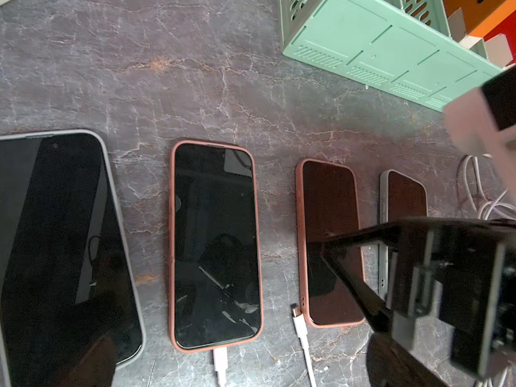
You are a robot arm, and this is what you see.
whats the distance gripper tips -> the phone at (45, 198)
Approximately 154 millimetres.
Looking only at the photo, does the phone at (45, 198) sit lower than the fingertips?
No.
